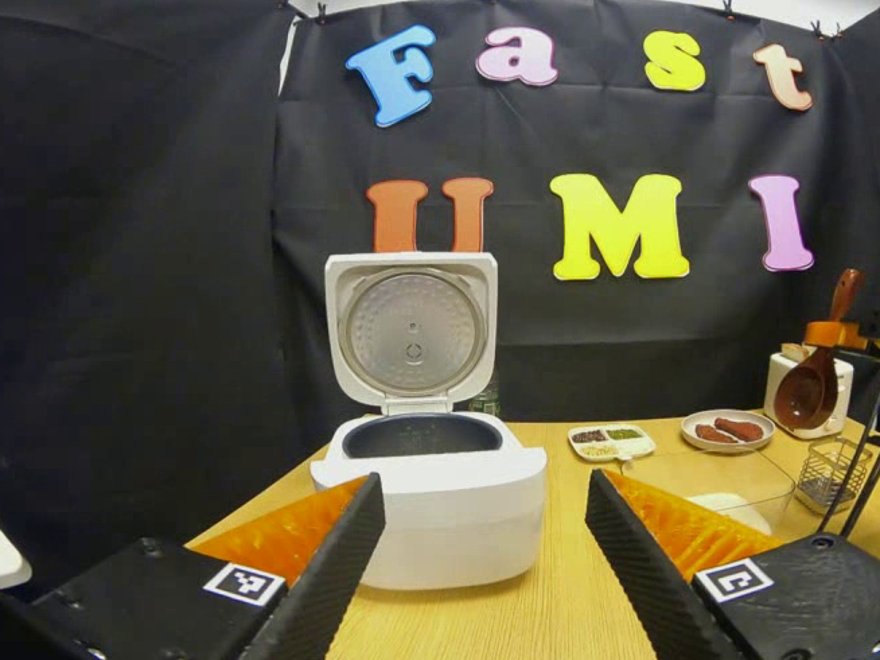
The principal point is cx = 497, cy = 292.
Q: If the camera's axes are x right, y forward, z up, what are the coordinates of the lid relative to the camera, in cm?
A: [-10.8, 54.0, -1.3]
